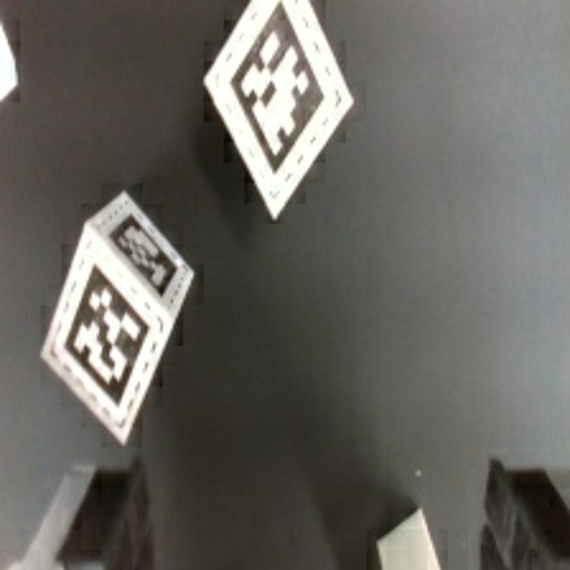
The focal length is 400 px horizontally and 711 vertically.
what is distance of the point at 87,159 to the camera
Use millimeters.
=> Its depth is about 148 millimetres.
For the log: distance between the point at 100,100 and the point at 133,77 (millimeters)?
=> Somewhere around 13 millimetres.
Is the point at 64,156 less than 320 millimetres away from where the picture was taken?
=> yep
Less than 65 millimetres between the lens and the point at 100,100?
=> nope
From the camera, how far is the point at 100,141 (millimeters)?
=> Roughly 147 millimetres from the viewpoint.
